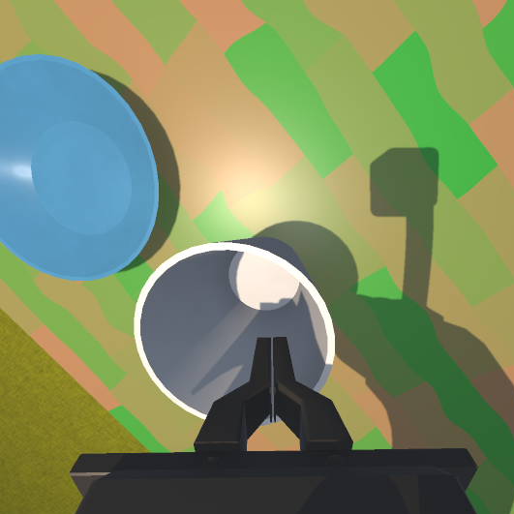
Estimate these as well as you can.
Does the TCP fall short of the plate @ x=72, y=170 after 30 cm along its heading?
No.
How far is the fingertip position from the cup @ x=226, y=318? Roughly is fine.
7 cm.
up/down in my cam frame to face the plate @ x=72, y=170
Up.
how far left-right is the spot at pixel x=313, y=177 relative to the hand
Roughly is fine.
3 cm right.
What's the forward offset of the spot at pixel x=370, y=258 from the fingertips along the tool axis? Roughly is fine.
9 cm.
Hey, is the spot at pixel x=332, y=47 within 40 cm of your fingertips right now?
Yes.
